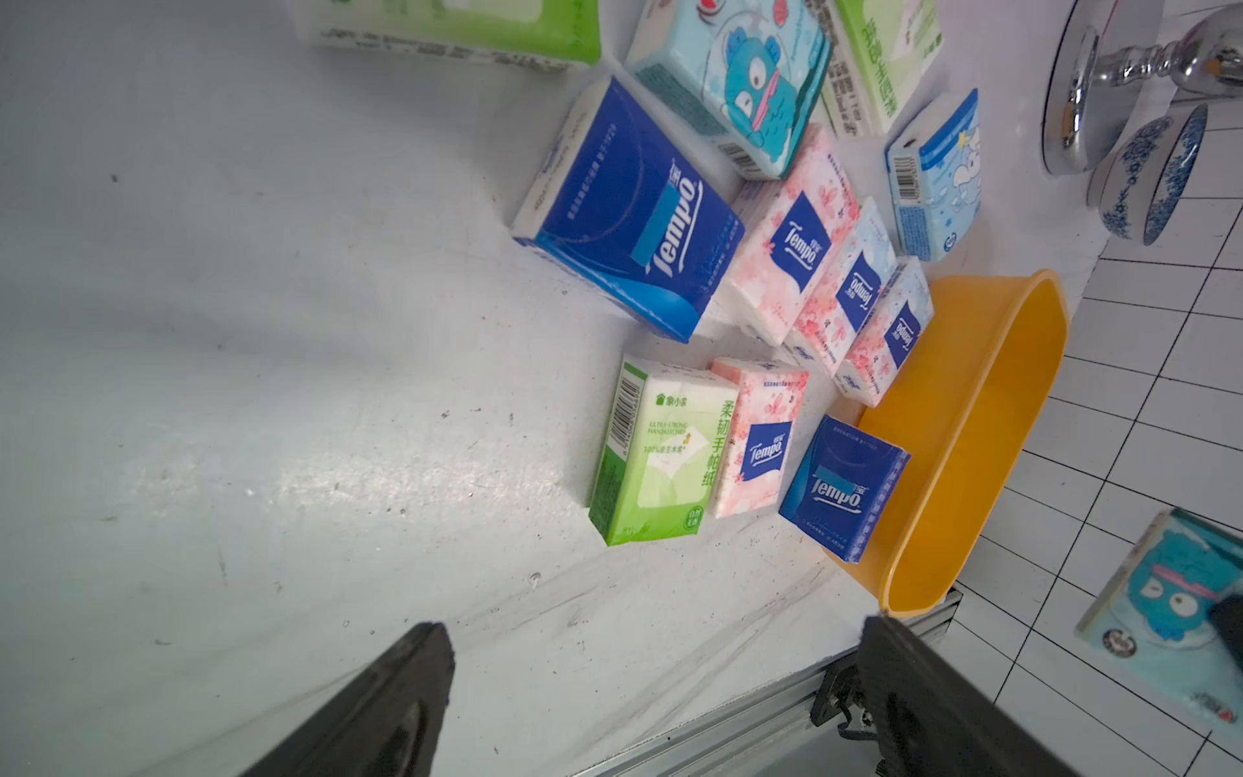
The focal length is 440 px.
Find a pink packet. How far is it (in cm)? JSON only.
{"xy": [770, 381], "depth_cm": 20.8}
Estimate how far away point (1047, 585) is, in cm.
60.2
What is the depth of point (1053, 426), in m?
0.619
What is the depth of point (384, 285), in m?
0.134
